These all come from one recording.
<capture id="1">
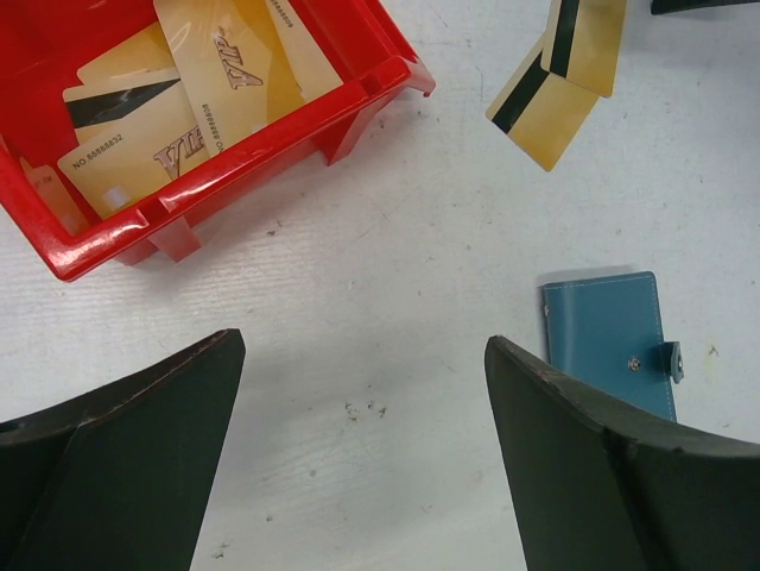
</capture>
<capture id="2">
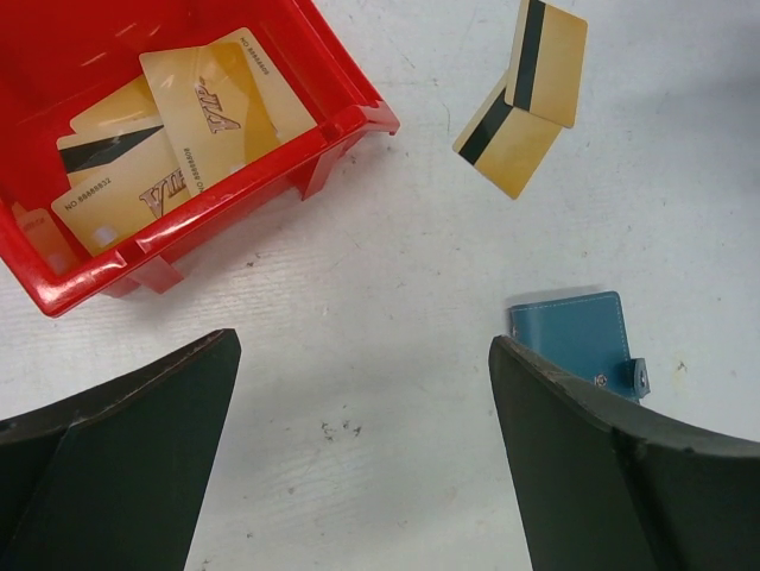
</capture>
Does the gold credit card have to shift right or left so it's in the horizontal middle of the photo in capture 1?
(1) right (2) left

2

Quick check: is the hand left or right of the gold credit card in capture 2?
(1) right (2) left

2

